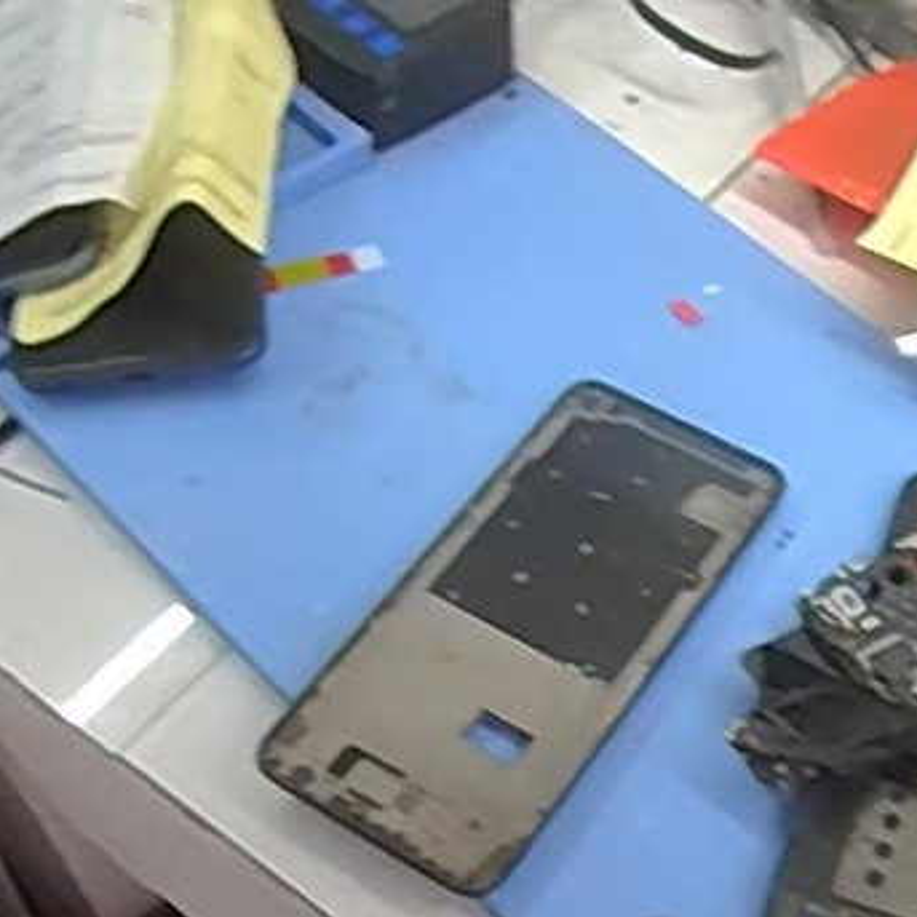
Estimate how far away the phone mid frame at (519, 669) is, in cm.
41.2
